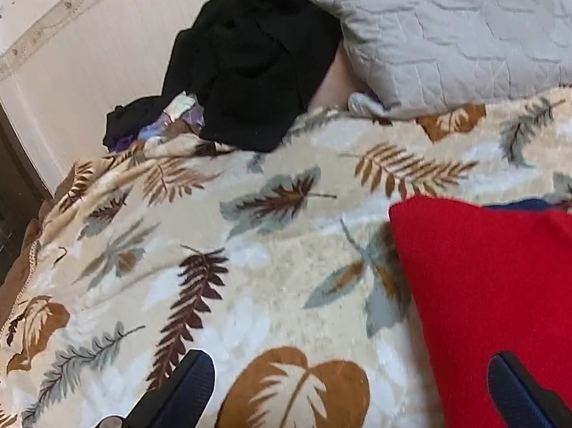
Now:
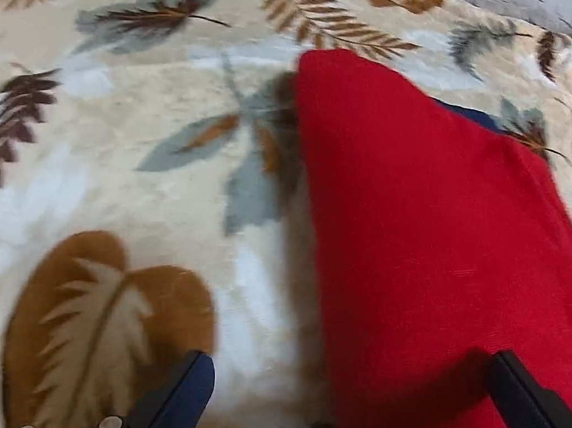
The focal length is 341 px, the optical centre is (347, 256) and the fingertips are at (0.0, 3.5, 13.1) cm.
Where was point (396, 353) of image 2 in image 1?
[481, 387]
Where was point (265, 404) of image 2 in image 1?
out of view
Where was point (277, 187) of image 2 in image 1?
[397, 302]
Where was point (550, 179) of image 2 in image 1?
out of view
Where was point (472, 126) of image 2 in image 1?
[517, 217]
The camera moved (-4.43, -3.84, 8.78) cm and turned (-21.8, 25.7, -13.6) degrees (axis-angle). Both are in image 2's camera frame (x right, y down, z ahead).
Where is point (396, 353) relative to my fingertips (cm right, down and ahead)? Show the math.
Match in image 1: (481, 387)
Lens distortion: too large to triangulate
Depth ≈ 11.6 cm
Right of the camera = (x − centre x) × depth / focal length = (396 − 347) × 11.6 / 341 = 1.7 cm
Down from the camera = (y − centre y) × depth / focal length = (353 − 256) × 11.6 / 341 = 3.3 cm
Offset = (right, down, depth) − fingertips = (1.7, 3.3, 11.6) − (0.0, 3.5, 13.1) = (1.7, -0.2, -1.5) cm
Between the fingers? yes
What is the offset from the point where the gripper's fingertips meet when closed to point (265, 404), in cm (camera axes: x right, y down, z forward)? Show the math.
Match in image 1: out of view, so can't triangulate
Depth ≈ 14.4 cm
Right of the camera ≈ -3.8 cm
Down from the camera ≈ 6.8 cm
Offset = (right, down, depth) − fingertips = (-3.8, 6.8, 14.4) − (0.0, 3.5, 13.1) = (-3.8, 3.3, 1.3) cm
Between the fingers? no
